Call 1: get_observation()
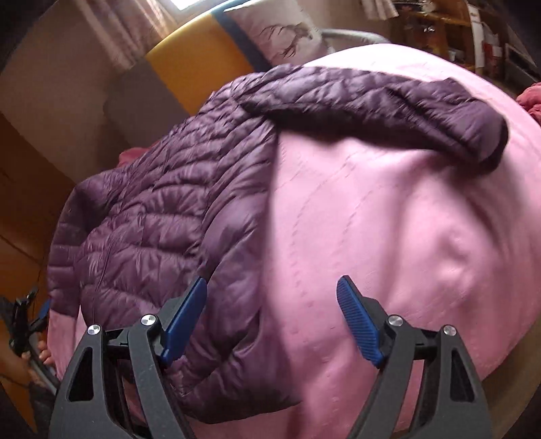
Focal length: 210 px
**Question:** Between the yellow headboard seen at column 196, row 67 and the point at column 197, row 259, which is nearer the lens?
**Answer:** the point at column 197, row 259

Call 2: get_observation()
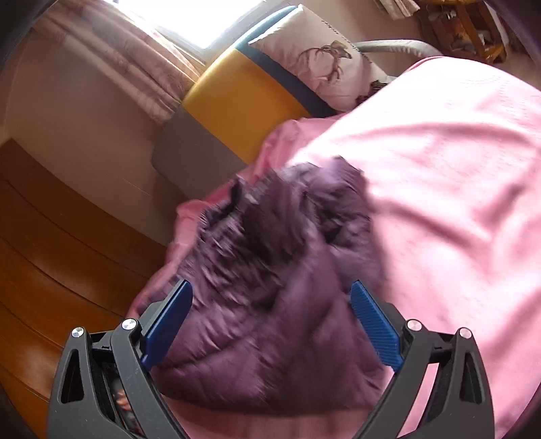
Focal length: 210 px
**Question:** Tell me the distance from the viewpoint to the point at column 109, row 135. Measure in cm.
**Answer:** 99.6 centimetres

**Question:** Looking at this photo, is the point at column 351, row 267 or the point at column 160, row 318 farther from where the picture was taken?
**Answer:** the point at column 351, row 267

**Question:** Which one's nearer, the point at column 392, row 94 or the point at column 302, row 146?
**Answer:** the point at column 392, row 94

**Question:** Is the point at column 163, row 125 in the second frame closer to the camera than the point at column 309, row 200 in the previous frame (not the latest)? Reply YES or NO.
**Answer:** NO

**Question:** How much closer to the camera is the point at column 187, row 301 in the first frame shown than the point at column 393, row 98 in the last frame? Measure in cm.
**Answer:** 16.5 centimetres

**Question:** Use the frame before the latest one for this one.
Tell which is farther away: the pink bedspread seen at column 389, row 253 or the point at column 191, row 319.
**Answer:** the pink bedspread seen at column 389, row 253

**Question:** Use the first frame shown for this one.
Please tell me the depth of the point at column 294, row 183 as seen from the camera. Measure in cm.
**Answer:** 21.1 centimetres

